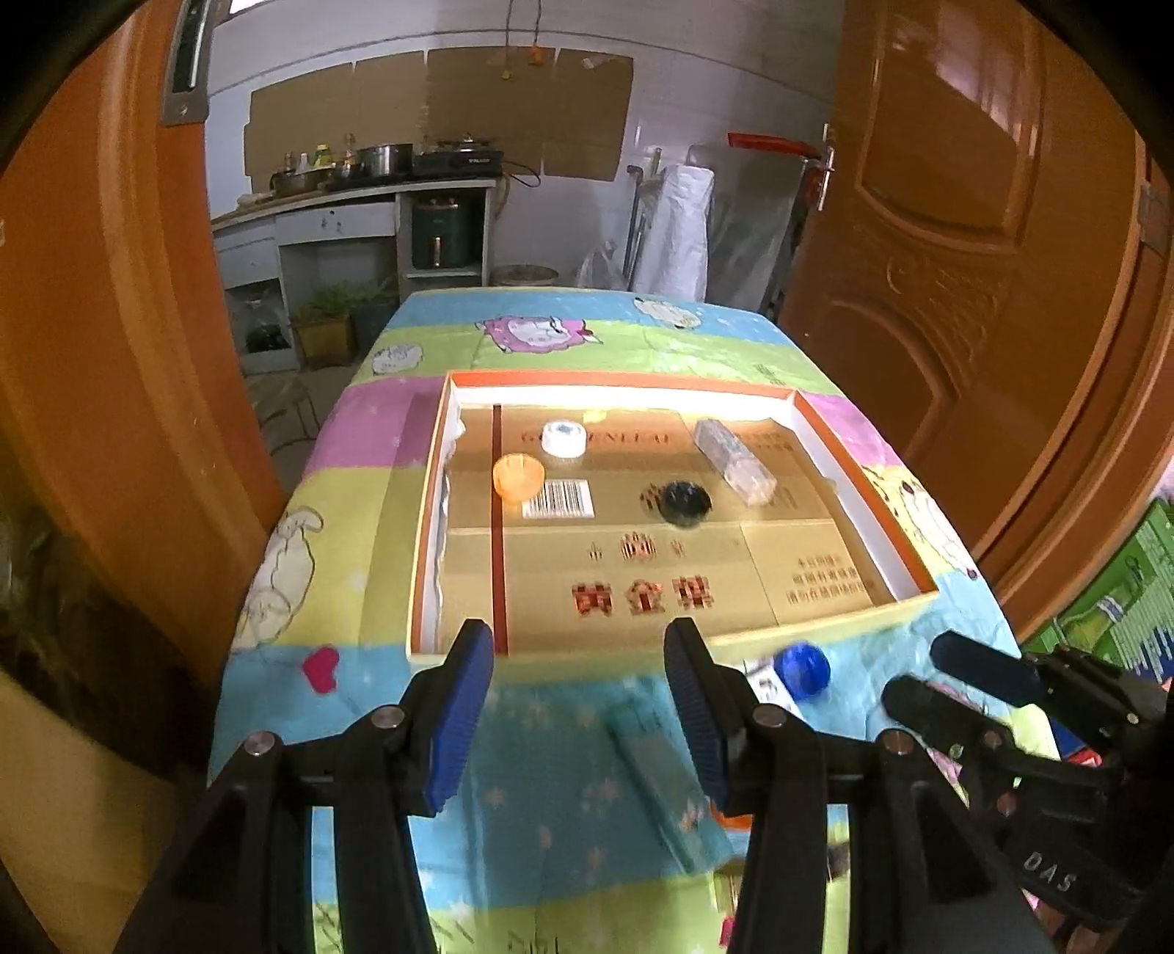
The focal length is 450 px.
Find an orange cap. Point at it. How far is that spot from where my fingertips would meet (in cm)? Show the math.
Where the fingertips would meet: at (581, 630), depth ≈ 13.1 cm
Orange cap: at (517, 477), depth ≈ 26.3 cm
Forward = object depth − fingertip depth = 26.3 − 13.1 = 13.2 cm
Right of the fingertips ≈ -3.8 cm
Down from the fingertips ≈ -5.5 cm
Total distance = √(forward² + right² + down²) = √(13.2² + (-3.8)² + (-5.5)²) = 14.8 cm
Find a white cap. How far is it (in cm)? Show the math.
Pixel: (564, 438)
Edges: (541, 439), (587, 439)
Size in the image = 587 − 541 = 46 px
True size ≈ 3.1 cm
Distance = focal length × true size ÷ size in the image = 450 × 3.1 ÷ 46 = 30.3 cm
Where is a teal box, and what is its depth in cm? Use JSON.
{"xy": [660, 785], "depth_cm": 16.2}
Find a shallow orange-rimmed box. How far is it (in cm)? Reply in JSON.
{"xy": [624, 381], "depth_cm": 34.2}
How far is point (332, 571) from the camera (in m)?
0.219
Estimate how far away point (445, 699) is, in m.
0.083
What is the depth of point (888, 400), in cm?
68.4
